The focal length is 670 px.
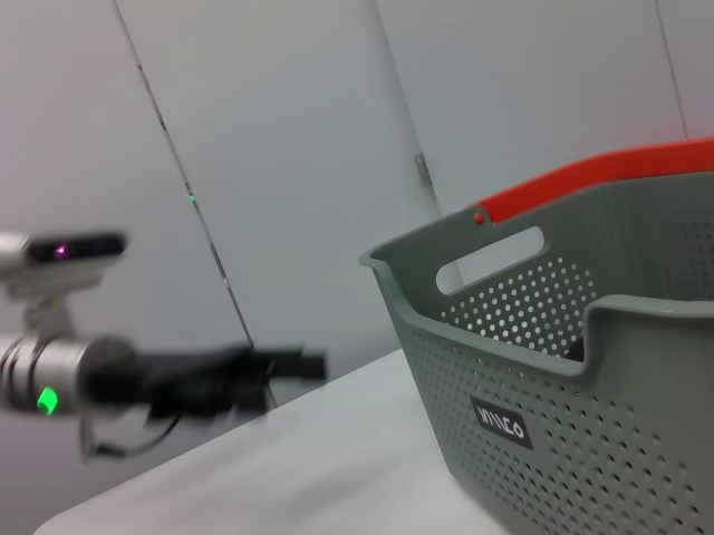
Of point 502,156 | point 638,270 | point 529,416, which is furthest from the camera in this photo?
point 502,156

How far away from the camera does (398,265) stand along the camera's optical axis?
1.792 ft

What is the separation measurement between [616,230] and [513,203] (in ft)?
0.305

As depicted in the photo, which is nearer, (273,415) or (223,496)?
(223,496)

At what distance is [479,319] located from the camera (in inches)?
23.18

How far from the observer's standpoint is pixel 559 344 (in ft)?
2.009

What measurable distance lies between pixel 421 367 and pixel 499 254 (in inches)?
15.46

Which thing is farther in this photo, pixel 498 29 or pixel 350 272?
pixel 350 272

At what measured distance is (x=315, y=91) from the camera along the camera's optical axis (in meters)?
0.845

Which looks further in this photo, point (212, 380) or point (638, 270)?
point (638, 270)

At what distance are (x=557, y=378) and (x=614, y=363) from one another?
44mm

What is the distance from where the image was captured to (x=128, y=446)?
0.857 meters

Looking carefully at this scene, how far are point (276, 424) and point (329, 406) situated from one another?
0.223ft

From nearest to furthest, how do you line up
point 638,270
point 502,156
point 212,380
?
point 212,380 → point 638,270 → point 502,156

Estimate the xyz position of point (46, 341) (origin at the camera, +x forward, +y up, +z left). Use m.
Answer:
(0.519, -0.054, 0.242)

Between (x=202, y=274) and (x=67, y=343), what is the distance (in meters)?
0.334

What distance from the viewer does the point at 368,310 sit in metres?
0.915

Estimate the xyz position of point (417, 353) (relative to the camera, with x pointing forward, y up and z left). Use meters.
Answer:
(0.486, -0.060, -0.039)

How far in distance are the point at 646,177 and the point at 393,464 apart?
1.081ft

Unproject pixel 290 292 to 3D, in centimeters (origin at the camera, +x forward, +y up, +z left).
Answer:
(88.0, -2.8, 9.6)

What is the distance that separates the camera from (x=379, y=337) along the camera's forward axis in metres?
0.926

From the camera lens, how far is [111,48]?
0.772m

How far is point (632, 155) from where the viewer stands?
0.562 metres
